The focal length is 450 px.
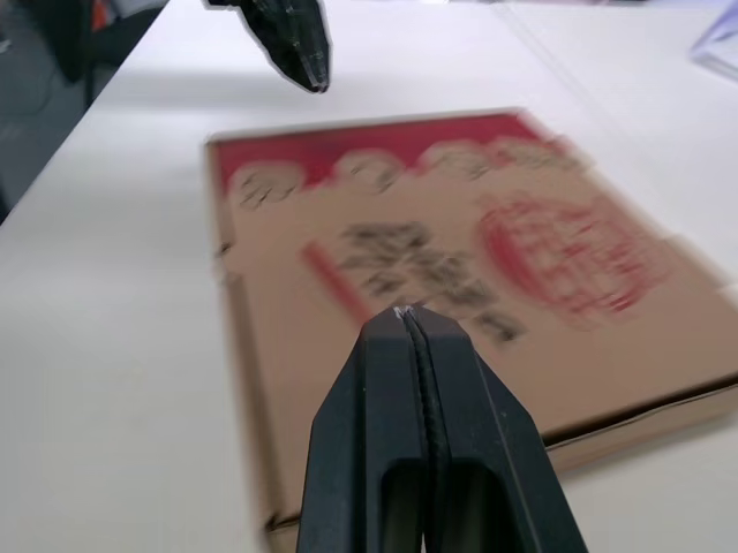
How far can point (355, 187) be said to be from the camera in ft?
0.683

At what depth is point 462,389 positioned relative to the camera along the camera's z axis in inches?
2.61

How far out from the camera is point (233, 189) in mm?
205

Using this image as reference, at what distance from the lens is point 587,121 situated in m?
0.371

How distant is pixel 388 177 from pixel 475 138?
2.62 inches

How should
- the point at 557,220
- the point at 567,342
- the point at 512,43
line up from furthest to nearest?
the point at 512,43 → the point at 557,220 → the point at 567,342

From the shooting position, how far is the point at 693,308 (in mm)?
176

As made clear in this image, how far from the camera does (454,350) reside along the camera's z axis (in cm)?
7.3

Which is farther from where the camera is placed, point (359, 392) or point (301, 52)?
point (301, 52)

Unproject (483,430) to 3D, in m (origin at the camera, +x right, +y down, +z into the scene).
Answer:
(0.015, 0.020, 0.061)

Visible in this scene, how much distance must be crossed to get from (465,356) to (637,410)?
104 mm

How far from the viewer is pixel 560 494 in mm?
57

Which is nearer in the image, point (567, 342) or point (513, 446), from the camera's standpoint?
point (513, 446)

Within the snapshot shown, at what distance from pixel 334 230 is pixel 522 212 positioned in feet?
0.287

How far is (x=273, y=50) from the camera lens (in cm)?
21.2

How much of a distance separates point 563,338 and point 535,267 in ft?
0.113

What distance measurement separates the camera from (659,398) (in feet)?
0.478

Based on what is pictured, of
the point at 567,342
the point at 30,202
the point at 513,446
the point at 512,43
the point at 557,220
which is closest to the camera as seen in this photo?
the point at 513,446

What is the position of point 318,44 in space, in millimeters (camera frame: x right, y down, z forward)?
(-22, -105, 202)

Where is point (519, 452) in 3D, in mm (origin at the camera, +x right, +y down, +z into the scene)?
(20, 23, 60)

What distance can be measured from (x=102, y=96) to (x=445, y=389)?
16.52 inches

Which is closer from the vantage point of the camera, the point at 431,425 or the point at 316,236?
the point at 431,425

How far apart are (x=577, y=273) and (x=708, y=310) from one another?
0.051 metres
